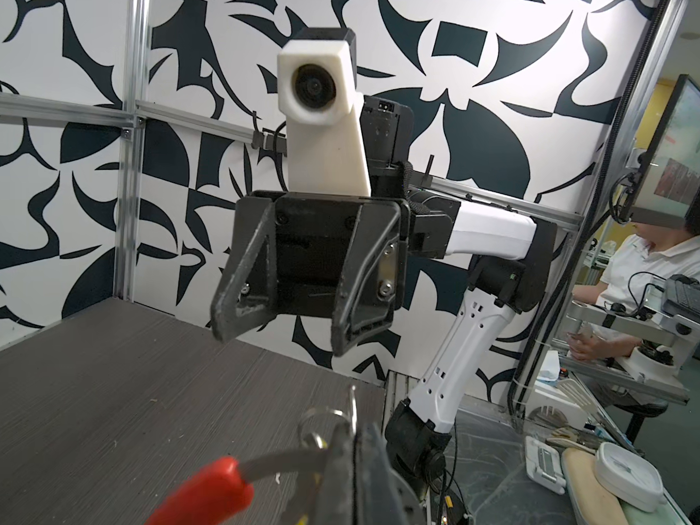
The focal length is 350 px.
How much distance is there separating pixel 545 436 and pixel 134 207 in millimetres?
1087

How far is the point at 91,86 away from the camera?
2.323 ft

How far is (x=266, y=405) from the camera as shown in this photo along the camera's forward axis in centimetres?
67.5

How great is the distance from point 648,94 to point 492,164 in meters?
0.278

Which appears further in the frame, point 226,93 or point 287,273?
point 226,93

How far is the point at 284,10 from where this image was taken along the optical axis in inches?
27.85

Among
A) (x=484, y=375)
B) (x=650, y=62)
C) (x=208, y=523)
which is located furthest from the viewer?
(x=484, y=375)

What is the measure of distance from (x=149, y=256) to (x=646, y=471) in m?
1.140

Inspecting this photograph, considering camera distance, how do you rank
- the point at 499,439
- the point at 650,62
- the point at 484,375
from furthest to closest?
the point at 484,375 → the point at 499,439 → the point at 650,62

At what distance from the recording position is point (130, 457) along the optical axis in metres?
0.523

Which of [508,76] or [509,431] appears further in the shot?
[509,431]

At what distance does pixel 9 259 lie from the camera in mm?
654

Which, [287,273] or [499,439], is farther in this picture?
[499,439]

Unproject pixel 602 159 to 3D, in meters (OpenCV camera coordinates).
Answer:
(0.494, -0.188, 0.663)

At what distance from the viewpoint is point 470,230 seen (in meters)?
0.366

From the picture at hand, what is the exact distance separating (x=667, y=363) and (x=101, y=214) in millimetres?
1664

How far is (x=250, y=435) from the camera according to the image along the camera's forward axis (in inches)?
23.85

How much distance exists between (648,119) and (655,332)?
0.394m

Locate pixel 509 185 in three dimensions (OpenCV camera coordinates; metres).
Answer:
(0.333, -0.151, 0.713)

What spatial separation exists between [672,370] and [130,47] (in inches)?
67.78

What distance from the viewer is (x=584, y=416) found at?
2.567ft

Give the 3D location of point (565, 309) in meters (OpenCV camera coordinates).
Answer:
(0.449, 0.090, 0.719)

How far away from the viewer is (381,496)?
0.068 metres
